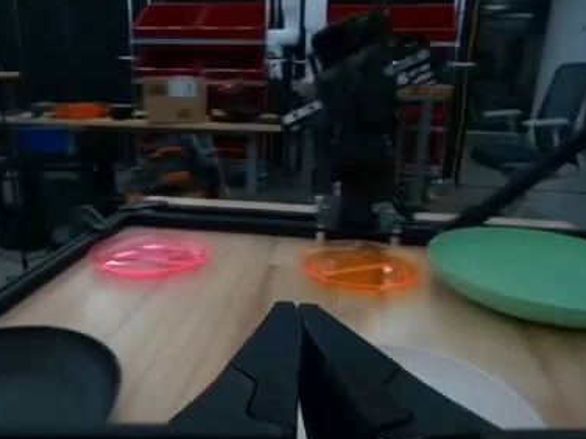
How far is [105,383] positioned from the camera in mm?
375

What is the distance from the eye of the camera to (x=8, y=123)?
9.372 ft

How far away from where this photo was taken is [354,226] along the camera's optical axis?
2.499ft

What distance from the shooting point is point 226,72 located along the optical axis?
394.7 centimetres

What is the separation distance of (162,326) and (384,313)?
232 millimetres

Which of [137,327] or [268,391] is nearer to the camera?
[268,391]

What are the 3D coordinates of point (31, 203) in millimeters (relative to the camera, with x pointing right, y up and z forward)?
(-1491, 93, 2785)

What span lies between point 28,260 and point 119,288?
8.292ft

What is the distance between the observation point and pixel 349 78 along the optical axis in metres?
0.540

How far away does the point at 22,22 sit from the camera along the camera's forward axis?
12.932ft

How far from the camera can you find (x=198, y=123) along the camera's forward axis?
8.951 ft

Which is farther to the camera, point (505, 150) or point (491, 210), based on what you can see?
point (505, 150)

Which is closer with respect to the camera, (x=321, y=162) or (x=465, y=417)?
(x=465, y=417)

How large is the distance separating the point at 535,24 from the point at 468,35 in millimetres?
671

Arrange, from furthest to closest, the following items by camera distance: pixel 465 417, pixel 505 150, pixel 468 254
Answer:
pixel 505 150 → pixel 468 254 → pixel 465 417

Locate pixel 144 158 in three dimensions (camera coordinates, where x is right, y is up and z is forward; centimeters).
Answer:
(-89.1, 36.5, 298.0)

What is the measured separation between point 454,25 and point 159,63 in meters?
2.335

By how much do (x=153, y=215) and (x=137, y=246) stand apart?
0.374 feet

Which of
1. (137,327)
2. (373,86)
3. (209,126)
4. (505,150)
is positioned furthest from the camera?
(505,150)

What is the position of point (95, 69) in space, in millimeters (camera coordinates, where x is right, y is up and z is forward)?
(-1596, 1213, 4029)

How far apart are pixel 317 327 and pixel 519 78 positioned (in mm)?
4912

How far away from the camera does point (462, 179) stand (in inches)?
160.46

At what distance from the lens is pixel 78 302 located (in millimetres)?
530
